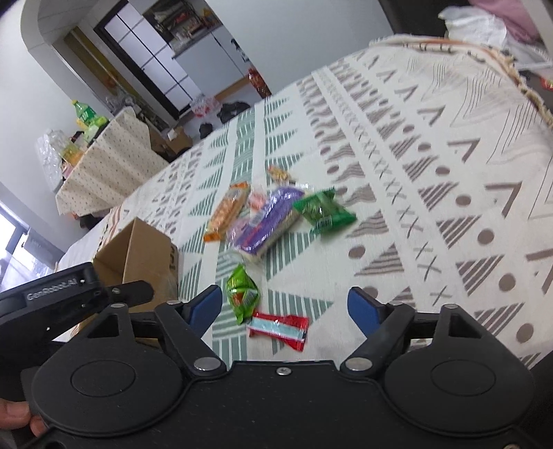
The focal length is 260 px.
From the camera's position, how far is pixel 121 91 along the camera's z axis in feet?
8.29

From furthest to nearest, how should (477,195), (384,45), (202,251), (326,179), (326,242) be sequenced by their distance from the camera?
(384,45) → (202,251) → (326,179) → (326,242) → (477,195)

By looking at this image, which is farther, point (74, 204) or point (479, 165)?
point (74, 204)

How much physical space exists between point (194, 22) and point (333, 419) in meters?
3.28

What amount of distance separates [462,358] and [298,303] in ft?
0.68

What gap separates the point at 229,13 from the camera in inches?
42.57

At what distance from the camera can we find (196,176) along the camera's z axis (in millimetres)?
581

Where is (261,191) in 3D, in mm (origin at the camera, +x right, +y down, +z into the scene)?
(-35, -55, 394)

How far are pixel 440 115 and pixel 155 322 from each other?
0.37 meters

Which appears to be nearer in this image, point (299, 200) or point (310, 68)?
point (299, 200)

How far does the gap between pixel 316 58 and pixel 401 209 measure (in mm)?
1501

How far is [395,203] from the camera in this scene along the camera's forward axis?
25.2 centimetres

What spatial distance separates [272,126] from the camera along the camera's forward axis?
51.3cm

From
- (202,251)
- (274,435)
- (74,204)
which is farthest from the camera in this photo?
(74,204)

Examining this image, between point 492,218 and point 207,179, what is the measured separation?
0.52 m

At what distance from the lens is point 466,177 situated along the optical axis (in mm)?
215

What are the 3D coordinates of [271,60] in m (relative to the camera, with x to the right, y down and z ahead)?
(-0.076, -1.024, 1.355)

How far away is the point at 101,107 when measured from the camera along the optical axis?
145.4cm

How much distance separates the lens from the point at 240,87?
8.078 feet

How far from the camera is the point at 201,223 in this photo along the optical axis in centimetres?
43.2

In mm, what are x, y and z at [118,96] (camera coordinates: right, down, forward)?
(-2151, -1694, 2515)

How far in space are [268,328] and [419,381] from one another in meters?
0.20

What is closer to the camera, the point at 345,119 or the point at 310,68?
the point at 345,119
